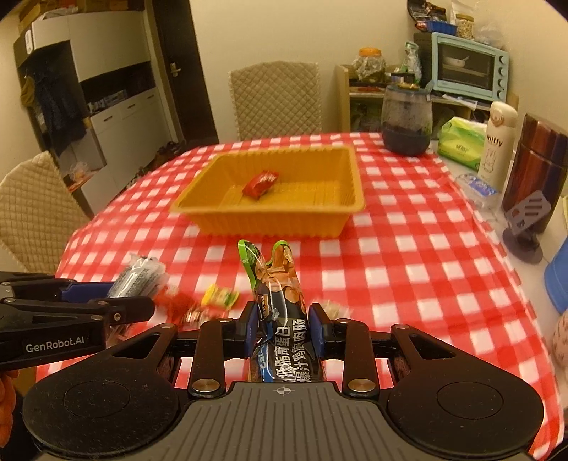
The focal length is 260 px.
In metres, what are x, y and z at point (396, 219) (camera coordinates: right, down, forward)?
(0.176, -0.039, 0.385)

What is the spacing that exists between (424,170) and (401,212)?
0.182 metres

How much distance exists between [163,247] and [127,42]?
2.979 m

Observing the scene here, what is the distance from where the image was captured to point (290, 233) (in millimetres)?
380

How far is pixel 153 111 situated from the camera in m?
2.519

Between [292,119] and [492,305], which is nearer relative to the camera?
[492,305]

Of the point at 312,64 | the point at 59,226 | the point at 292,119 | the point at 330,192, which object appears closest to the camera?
the point at 330,192

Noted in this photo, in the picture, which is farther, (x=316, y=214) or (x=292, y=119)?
(x=292, y=119)

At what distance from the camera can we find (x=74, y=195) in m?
1.669

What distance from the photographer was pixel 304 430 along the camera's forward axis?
44mm

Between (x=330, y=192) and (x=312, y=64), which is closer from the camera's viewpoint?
(x=330, y=192)

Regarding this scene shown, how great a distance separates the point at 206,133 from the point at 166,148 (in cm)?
56.6

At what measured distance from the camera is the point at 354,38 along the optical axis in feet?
3.370

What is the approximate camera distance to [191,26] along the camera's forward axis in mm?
2133

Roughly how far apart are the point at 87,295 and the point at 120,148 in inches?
101.47

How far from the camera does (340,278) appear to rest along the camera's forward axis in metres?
0.319

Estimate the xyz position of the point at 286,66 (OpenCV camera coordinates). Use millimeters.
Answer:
(13, -829, 1030)

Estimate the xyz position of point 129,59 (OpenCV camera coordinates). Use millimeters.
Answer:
(-1633, -1971, 1937)

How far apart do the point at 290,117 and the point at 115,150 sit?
1.843 metres

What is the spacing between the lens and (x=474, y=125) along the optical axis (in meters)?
0.466

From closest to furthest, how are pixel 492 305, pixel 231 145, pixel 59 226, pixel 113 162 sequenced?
pixel 492 305, pixel 231 145, pixel 59 226, pixel 113 162

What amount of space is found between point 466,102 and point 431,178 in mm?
837

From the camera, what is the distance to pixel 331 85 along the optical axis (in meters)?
1.222
